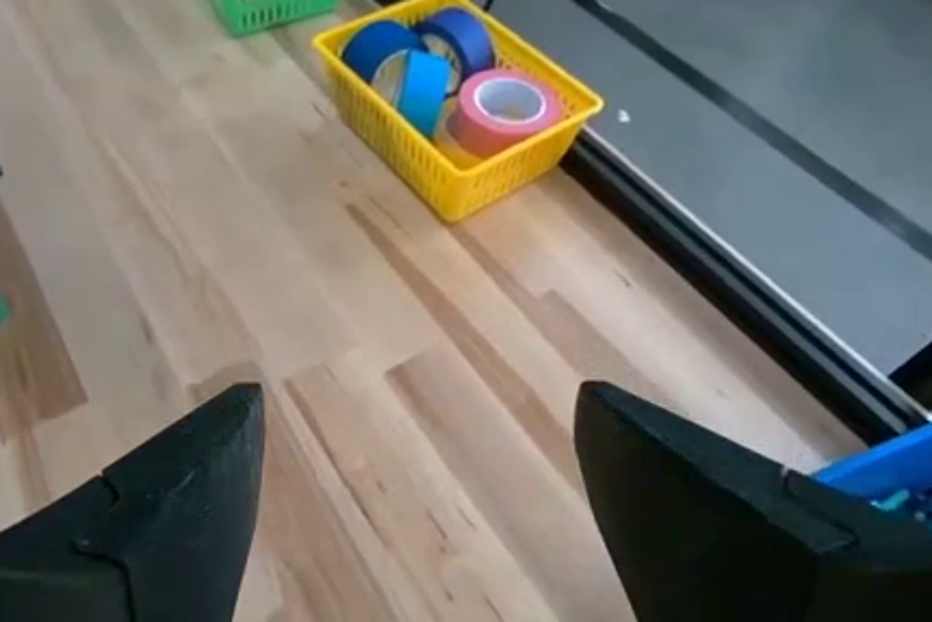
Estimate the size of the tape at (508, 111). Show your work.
True size ≈ 6.3 cm
Edges: (452, 131), (543, 86)
Size in pixels = √((543 − 452)² + (131 − 86)²) = 102 px
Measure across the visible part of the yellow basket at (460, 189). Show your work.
True size ≈ 11.8 cm
Edges: (382, 155), (506, 28)
Size in pixels = √((506 − 382)² + (155 − 28)²) = 177 px
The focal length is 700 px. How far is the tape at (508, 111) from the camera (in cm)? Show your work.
Depth = focal length × true size ÷ size in pixels = 700 × 6.3 ÷ 102 = 43.2 cm
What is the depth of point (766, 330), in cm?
37.5
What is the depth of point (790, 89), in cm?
191.9
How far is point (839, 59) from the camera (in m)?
2.007
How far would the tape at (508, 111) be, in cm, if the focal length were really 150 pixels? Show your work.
Depth = focal length × true size ÷ size in pixels = 150 × 6.3 ÷ 102 = 9.3 cm
